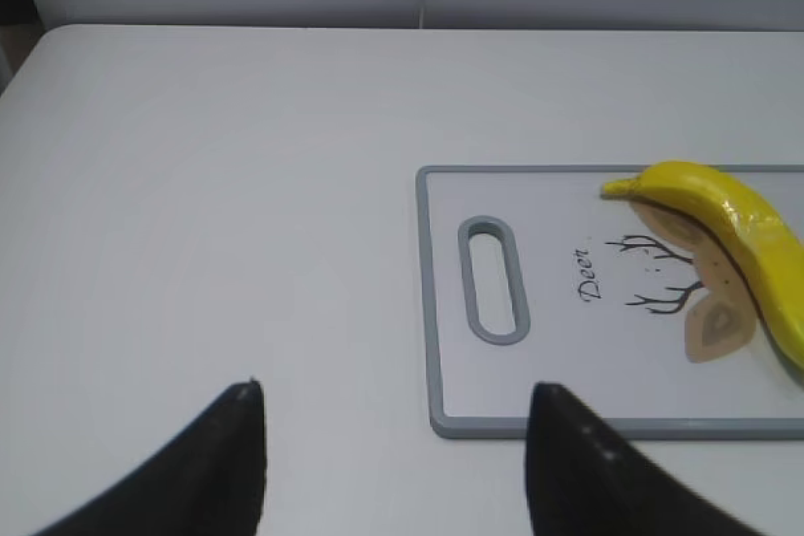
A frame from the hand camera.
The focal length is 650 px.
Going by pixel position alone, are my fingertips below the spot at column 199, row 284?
yes

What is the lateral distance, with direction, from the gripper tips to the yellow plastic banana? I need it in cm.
right 24.1

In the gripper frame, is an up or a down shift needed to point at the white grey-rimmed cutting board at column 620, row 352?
down

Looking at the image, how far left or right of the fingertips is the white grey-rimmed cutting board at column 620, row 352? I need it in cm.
right 14.4

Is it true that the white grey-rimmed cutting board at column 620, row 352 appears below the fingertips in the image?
no

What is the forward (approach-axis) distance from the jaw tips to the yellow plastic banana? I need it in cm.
29.4

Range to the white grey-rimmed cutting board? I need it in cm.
40.6

